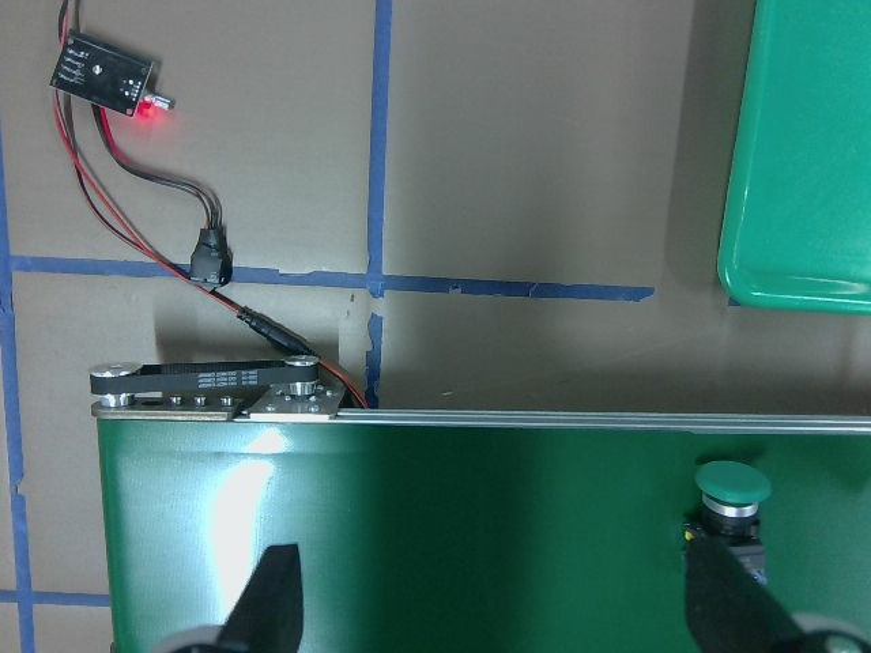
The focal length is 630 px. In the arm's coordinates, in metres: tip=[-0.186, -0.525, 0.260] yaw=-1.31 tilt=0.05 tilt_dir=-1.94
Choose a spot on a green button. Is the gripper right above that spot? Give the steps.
Green button: pixel (736, 483)
Where the gripper would land: (444, 358)
Error right in the picture ~ 0.158 m
Error up in the picture ~ -0.060 m
Picture right, in the arm's axes = (cos(yaw), sin(yaw)) = (cos(-1.31), sin(-1.31)) = (0.258, -0.966)
Picture up, in the arm's axes = (-sin(yaw), cos(yaw)) = (0.966, 0.258)
Move = error right * picture right + error up * picture up = 0.158 * (0.258, -0.966) + (-0.060) * (0.966, 0.258) = (-0.017, -0.168) m
New position = tip + move = (-0.186, -0.525) + (-0.017, -0.168) = (-0.203, -0.693) m
Distance to move = sqrt((-0.017)**2 + (-0.168)**2) = 0.169 m
Lined up (within 0.02 m)? 0.169 >= 0.02, so no
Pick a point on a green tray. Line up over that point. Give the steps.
Green tray: pixel (796, 225)
Where the gripper would land: (444, 358)
Error right in the picture ~ 0.234 m
Error up in the picture ~ 0.082 m
Picture right, in the arm's axes = (cos(yaw), sin(yaw)) = (cos(-1.31), sin(-1.31)) = (0.258, -0.966)
Picture up, in the arm's axes = (-sin(yaw), cos(yaw)) = (0.966, 0.258)
Move = error right * picture right + error up * picture up = 0.234 * (0.258, -0.966) + 0.082 * (0.966, 0.258) = (0.140, -0.205) m
New position = tip + move = (-0.186, -0.525) + (0.140, -0.205) = (-0.046, -0.730) m
Distance to move = sqrt(0.140**2 + (-0.205)**2) = 0.248 m
Lined up already (within 0.02 m)? 0.248 >= 0.02, so no
